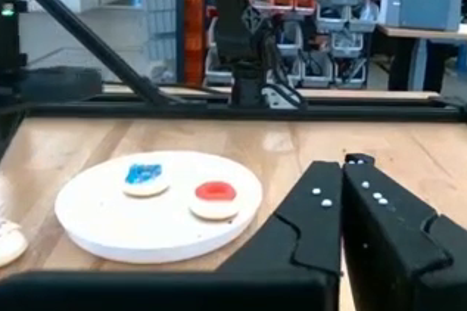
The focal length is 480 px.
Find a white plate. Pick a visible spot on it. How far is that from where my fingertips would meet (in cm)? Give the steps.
Where the fingertips would meet: at (339, 172), depth ≈ 10.9 cm
White plate: at (128, 229), depth ≈ 42.4 cm
Ahead = object depth - fingertip depth = 42.4 - 10.9 = 31.5 cm
Right of the fingertips ≈ -15.7 cm
Down from the fingertips ≈ 10.5 cm
Distance = √(ahead² + right² + down²) = √(31.5² + (-15.7)² + 10.5²) = 36.7 cm
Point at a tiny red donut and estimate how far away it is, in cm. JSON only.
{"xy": [217, 190], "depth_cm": 47.0}
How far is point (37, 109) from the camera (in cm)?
70.5
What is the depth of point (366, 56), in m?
2.361
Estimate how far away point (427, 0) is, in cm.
212.2
